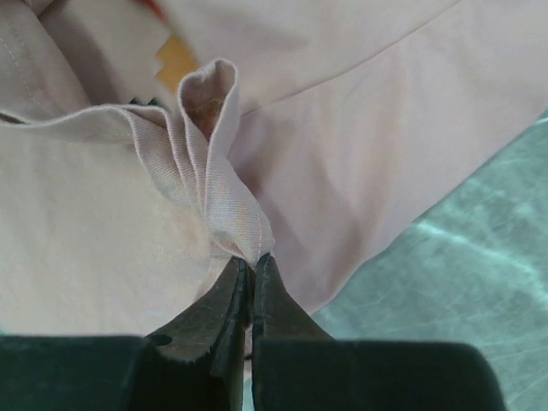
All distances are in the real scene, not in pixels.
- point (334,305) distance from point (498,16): 16 cm
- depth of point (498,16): 19 cm
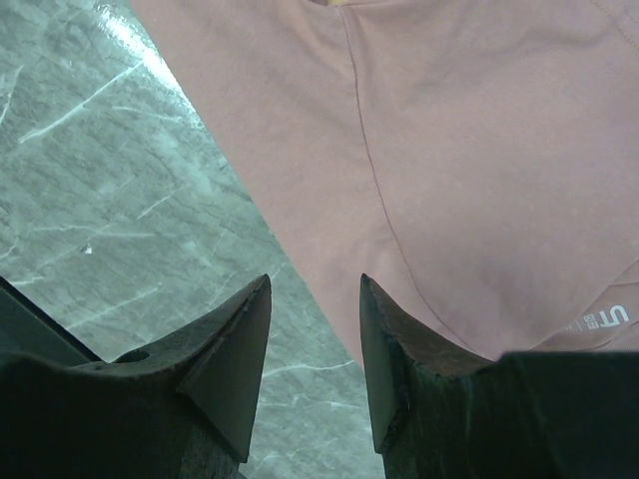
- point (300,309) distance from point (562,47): 21 cm
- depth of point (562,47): 19 cm
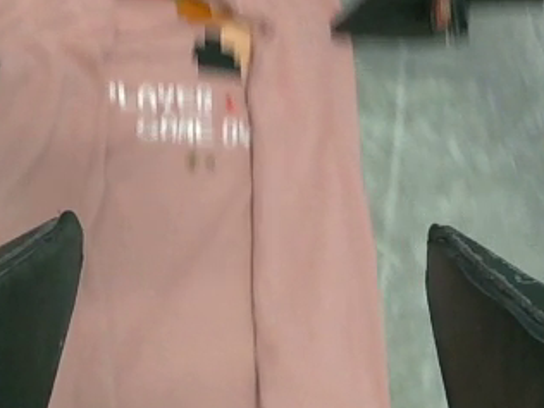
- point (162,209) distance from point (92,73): 9 cm
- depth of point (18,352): 12 cm
